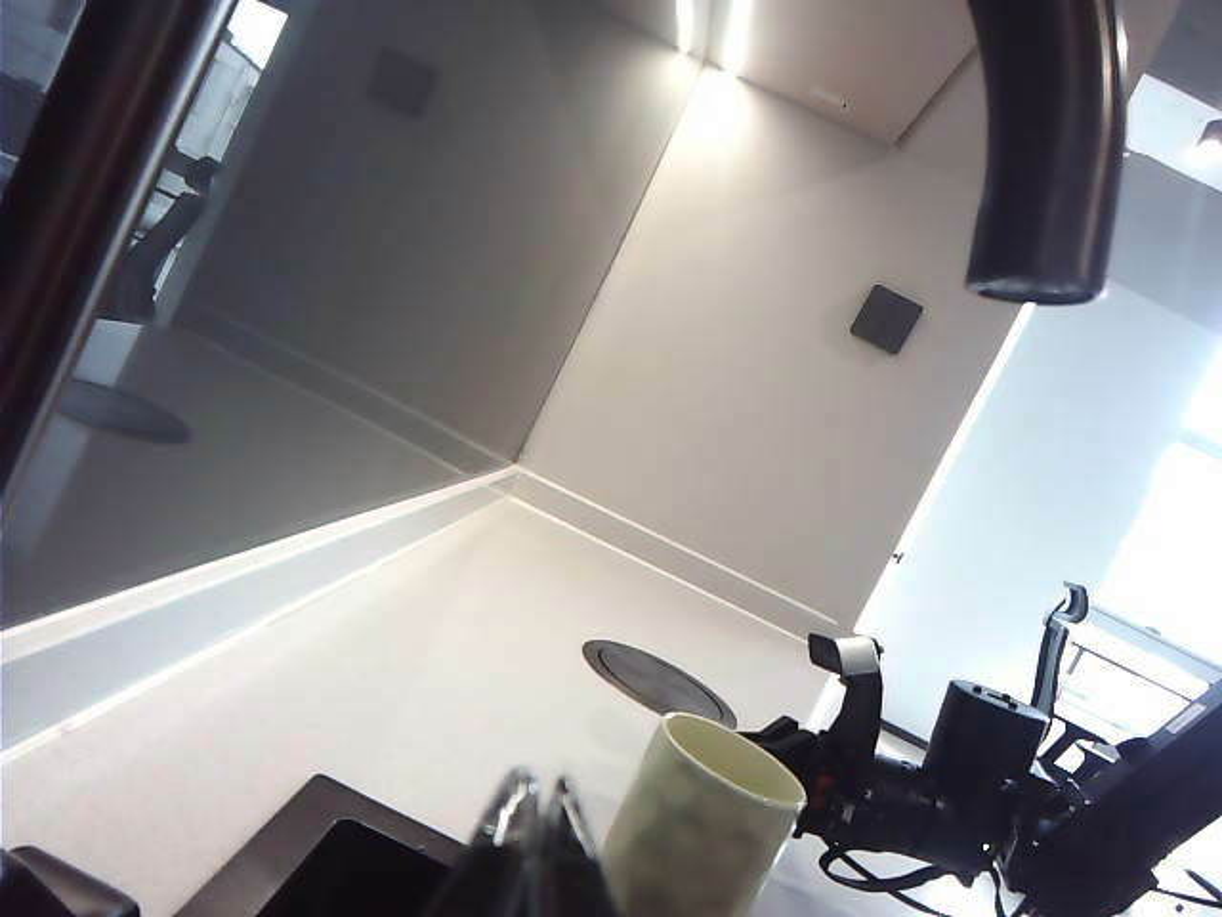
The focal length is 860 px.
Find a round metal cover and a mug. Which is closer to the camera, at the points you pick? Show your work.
Round metal cover: pixel (655, 682), depth ≈ 84.0 cm
Mug: pixel (707, 816), depth ≈ 42.7 cm
Comparison: 42.7 < 84.0
Closer to the camera: mug
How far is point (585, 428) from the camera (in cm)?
136.2
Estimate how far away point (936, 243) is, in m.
1.29
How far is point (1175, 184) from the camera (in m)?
3.19
